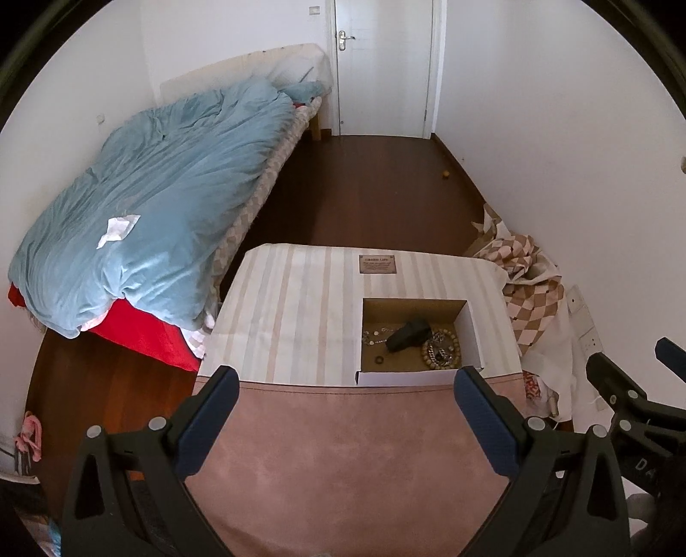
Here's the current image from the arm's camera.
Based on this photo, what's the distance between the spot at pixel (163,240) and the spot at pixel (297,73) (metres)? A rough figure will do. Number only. 1.95
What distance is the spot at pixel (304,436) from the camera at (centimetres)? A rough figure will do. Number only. 34
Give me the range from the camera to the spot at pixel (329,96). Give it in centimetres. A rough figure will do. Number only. 183
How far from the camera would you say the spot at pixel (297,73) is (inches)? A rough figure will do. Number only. 60
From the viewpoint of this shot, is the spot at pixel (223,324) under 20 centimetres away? no
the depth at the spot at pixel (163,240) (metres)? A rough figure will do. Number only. 0.41
